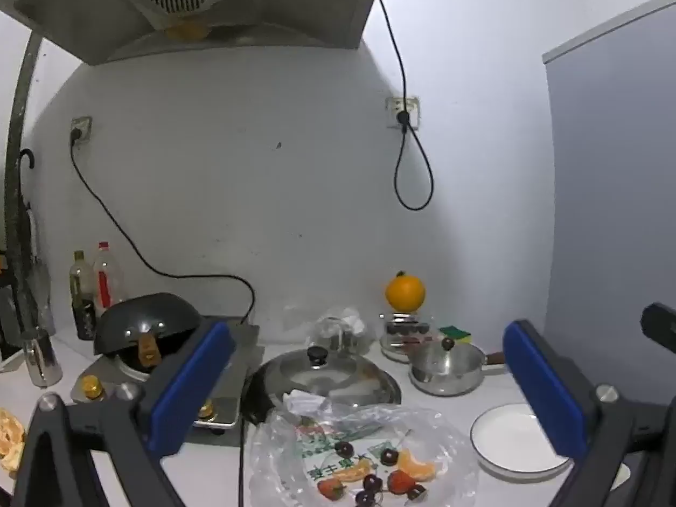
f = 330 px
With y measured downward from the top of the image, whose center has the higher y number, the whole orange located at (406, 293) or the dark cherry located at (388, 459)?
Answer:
The dark cherry
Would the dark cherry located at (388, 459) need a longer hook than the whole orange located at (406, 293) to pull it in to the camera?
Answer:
No
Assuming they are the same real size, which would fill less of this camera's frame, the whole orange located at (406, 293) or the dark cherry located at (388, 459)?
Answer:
The whole orange
